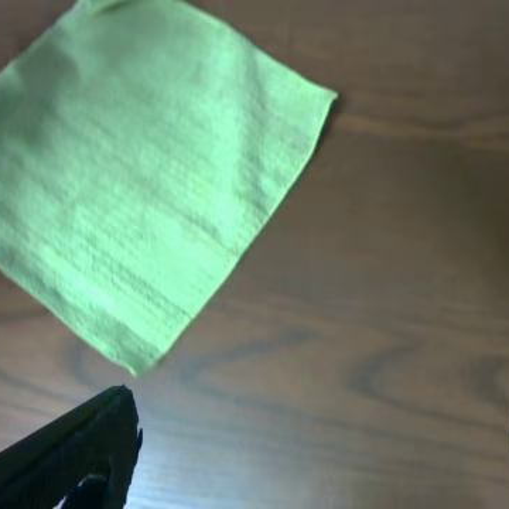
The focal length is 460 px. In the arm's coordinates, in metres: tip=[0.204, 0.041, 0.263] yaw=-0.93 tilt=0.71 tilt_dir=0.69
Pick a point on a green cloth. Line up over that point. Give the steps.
Green cloth: pixel (120, 160)
Where the gripper would land: (333, 395)
Offset right in the picture ≈ -0.193 m
Offset up in the picture ≈ 0.201 m
Picture right, in the arm's axes = (cos(yaw), sin(yaw)) = (cos(-0.93), sin(-0.93)) = (0.598, -0.802)
Picture up, in the arm's axes = (-sin(yaw), cos(yaw)) = (0.802, 0.598)
Move = offset right × picture right + offset up × picture up = -0.193 × (0.598, -0.802) + 0.201 × (0.802, 0.598) = (0.046, 0.275) m
New position = tip + move = (0.204, 0.041) + (0.046, 0.275) = (0.250, 0.316) m
Length of the move = √(0.046² + 0.275²) = 0.279 m
Lined up to begin with (within 0.02 m)? 0.279 ≥ 0.02, so no
